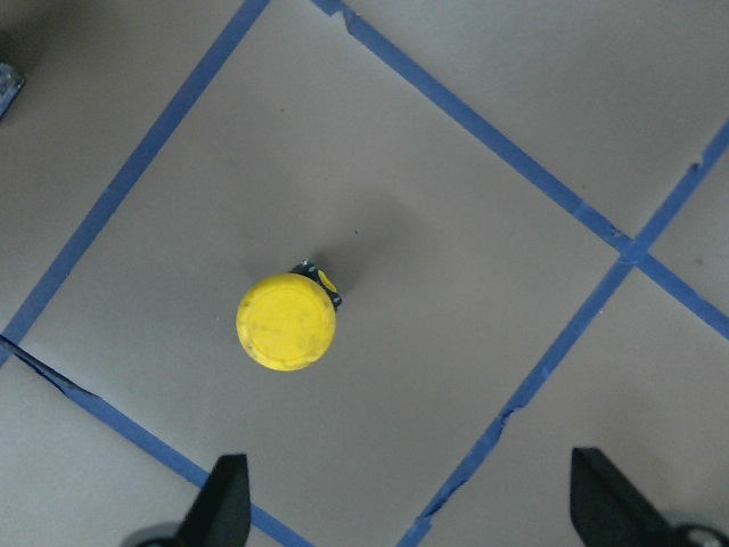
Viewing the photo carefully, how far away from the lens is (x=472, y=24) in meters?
0.277

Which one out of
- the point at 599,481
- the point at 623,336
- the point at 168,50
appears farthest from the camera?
the point at 623,336

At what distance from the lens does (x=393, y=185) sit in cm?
28.1

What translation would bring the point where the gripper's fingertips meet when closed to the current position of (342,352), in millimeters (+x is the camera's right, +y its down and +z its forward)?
(-25, -15, 126)

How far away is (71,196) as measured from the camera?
27.3cm

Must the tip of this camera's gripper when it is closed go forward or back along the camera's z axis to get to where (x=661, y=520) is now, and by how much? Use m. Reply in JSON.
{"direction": "back", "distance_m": 0.048}

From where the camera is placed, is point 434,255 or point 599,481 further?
point 434,255

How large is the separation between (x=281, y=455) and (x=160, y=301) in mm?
105

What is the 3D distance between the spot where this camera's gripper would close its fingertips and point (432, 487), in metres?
0.149

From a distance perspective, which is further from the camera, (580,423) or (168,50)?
(580,423)

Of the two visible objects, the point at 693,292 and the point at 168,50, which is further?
the point at 693,292

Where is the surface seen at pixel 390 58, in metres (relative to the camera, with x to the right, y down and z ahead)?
(0.012, -0.112, 0.276)

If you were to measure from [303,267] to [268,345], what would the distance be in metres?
0.076

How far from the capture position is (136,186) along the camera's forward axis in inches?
10.81

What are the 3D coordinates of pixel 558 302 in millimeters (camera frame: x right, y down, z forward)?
(105, 16, 289)

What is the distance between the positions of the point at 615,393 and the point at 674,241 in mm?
90

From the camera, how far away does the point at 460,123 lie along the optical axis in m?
0.280

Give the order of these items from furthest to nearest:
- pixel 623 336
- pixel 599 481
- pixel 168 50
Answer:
pixel 623 336 → pixel 168 50 → pixel 599 481

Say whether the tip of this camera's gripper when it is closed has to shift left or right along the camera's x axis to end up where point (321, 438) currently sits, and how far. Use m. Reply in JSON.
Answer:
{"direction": "left", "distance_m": 0.036}

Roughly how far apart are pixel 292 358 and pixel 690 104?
25.2cm

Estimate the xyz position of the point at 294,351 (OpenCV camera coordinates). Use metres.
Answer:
(-0.028, 0.031, 0.208)

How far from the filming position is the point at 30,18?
0.871 feet

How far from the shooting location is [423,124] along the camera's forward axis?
0.279 m

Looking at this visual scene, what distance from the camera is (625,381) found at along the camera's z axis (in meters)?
0.294

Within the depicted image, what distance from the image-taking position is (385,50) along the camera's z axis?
0.904 feet

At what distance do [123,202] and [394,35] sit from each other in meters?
0.165

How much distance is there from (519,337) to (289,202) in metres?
0.144
